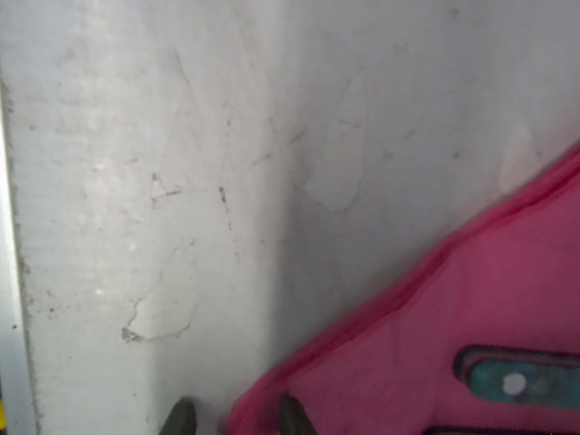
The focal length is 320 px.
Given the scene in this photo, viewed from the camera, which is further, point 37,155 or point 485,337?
point 485,337

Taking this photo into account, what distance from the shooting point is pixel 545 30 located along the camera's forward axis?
0.09 meters

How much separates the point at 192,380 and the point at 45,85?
80 millimetres

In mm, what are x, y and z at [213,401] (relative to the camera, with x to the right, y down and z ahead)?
(-23, 51, 92)

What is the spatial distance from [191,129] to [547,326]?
112 mm

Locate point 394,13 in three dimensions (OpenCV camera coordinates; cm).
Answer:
(2.2, -4.2, 7.9)

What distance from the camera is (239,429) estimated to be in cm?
9.3

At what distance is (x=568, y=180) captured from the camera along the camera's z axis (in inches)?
3.64

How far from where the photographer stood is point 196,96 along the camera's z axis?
73mm

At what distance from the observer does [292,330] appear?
0.301ft

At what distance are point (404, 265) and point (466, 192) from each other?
2.3cm

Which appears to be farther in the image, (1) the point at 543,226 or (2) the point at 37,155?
(1) the point at 543,226

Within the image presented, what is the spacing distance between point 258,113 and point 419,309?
6.5cm

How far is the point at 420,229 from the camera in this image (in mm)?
93

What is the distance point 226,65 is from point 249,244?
40mm

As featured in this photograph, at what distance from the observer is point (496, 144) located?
92 mm

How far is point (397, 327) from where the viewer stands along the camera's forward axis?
94mm

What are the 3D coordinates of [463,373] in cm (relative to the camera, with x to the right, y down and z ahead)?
(4.7, 4.2, 10.0)

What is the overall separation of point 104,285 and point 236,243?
0.04 metres

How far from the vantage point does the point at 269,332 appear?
0.296ft

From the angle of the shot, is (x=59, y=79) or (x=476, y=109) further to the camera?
(x=476, y=109)
